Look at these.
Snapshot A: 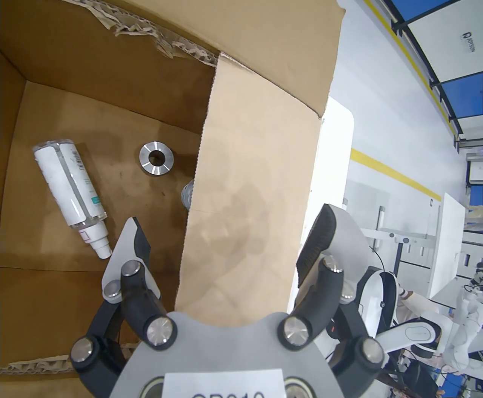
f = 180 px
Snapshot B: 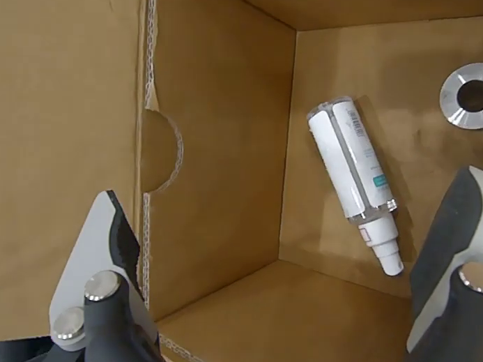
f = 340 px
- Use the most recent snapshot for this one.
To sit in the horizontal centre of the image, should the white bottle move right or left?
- left
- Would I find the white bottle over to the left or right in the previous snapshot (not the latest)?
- left
